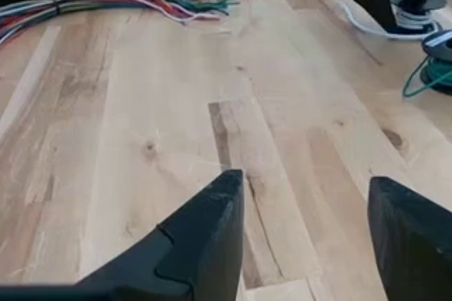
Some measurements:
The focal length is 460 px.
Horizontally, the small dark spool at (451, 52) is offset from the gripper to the right.
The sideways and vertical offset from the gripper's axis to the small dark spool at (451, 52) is 14.9 cm to the right and 3.4 cm down.
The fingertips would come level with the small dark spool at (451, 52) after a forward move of 29.6 cm.
